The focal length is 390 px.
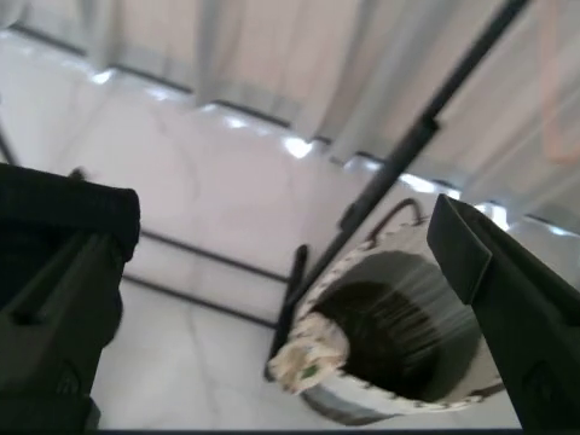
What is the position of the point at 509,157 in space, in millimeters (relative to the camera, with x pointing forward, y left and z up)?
(1300, -692, 190)

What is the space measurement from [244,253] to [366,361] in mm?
453

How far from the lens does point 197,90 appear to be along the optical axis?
53.46 inches

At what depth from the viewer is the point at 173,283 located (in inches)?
41.56

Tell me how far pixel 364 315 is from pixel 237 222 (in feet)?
1.516

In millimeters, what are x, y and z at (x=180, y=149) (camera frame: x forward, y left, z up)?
(1300, 372, 231)

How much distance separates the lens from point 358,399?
27.06 inches

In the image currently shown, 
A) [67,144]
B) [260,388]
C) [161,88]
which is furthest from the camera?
[161,88]

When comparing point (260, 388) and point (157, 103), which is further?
point (157, 103)

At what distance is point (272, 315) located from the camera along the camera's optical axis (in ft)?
3.573

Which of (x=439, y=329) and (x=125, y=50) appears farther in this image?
(x=125, y=50)

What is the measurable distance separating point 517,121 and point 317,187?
2.068 ft

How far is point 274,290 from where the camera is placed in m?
1.130

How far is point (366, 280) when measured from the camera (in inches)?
40.88

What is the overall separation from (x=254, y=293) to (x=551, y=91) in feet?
3.209

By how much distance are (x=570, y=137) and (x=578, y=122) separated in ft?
0.173

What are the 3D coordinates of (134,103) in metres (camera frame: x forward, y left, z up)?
(1.351, 0.554, 0.408)

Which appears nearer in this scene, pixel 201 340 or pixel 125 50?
pixel 201 340

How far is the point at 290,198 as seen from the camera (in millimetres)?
1316

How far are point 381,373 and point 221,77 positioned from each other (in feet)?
3.499

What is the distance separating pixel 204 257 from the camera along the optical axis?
44.14 inches

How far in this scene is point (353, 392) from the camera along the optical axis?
2.129ft

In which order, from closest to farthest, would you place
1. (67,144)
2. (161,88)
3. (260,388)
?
1. (260,388)
2. (67,144)
3. (161,88)
